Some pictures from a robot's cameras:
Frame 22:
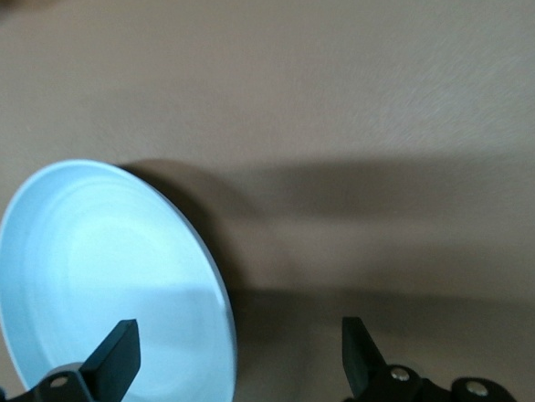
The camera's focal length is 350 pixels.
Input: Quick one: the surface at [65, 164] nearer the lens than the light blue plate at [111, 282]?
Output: yes
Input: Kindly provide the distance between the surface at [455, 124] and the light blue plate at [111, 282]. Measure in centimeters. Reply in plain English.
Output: About 22.7cm.
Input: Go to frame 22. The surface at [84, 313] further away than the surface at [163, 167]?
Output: yes
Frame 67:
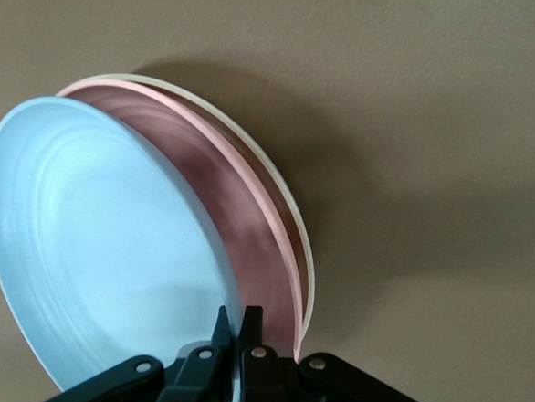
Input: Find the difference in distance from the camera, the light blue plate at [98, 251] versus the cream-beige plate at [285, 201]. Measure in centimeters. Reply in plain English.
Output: The light blue plate at [98, 251] sits 5.0cm further back.
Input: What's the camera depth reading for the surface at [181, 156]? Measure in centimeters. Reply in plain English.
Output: I'd estimate 18.9cm.
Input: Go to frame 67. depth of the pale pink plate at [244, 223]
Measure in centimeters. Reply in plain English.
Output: About 19.0cm.
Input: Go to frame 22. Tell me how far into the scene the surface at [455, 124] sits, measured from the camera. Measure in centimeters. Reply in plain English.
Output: Close to 15.3cm.
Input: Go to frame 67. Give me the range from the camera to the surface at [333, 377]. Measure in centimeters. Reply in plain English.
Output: Approximately 10.3cm.
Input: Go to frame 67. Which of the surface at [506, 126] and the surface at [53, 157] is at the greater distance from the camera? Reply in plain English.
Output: The surface at [53, 157] is further away.
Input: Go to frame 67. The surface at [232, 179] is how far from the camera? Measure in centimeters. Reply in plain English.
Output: Approximately 18.5cm.
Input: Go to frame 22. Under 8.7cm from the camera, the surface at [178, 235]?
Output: no
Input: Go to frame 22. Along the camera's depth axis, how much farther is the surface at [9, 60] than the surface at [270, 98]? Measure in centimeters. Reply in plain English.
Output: About 6.9cm further away.
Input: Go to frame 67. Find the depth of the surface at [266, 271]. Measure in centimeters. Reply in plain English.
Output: That's 19.0cm.
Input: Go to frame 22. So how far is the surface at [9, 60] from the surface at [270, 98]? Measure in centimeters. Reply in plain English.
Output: They're about 20.7cm apart.
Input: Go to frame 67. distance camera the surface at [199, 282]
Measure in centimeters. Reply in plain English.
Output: It's about 19.7cm away.
